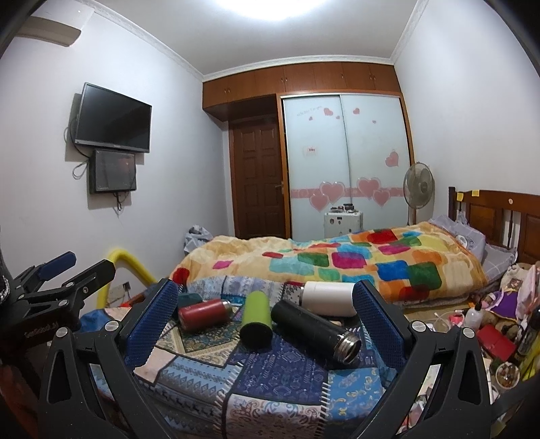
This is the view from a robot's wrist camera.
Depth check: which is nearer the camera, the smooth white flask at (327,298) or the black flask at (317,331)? the black flask
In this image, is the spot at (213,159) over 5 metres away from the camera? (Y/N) N
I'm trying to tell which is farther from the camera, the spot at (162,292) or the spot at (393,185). the spot at (393,185)
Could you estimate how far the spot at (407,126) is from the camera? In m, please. roughly 1.78 metres
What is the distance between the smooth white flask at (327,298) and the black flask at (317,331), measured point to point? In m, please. roughly 0.12 metres
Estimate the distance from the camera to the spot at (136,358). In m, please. roughly 0.06 metres
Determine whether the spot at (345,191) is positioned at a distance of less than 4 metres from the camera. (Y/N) Y
